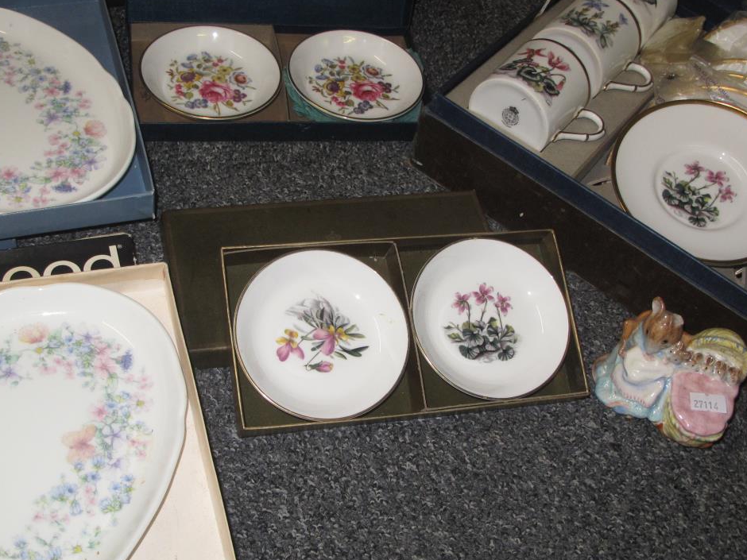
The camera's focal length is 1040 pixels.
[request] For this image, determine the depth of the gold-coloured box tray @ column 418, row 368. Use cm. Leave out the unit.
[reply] 61.6
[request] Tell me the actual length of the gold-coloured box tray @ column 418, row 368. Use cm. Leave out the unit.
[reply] 21.0
